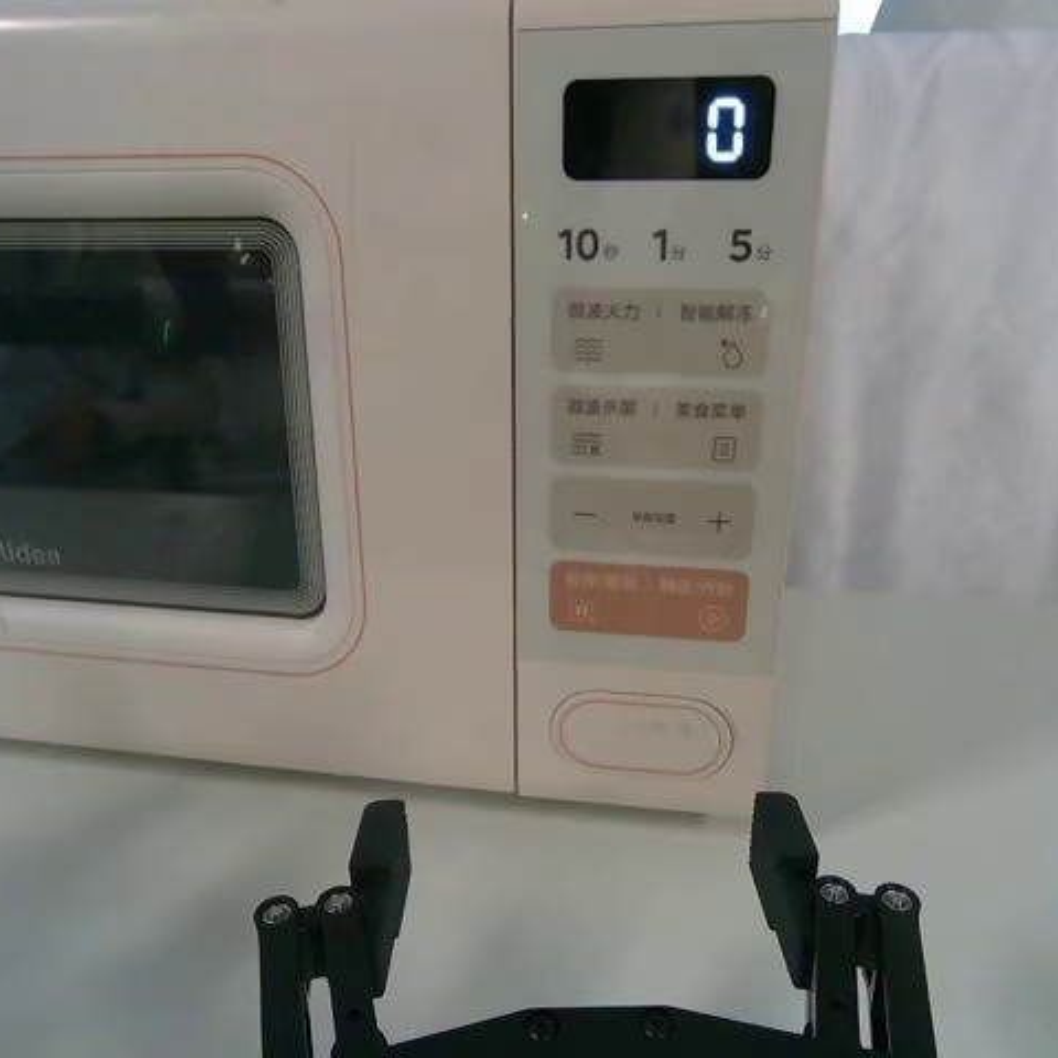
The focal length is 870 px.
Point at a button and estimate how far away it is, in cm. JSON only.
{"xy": [644, 735], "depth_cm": 27.6}
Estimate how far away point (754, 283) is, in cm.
22.7
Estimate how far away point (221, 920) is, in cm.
25.6
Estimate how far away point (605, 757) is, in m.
0.282
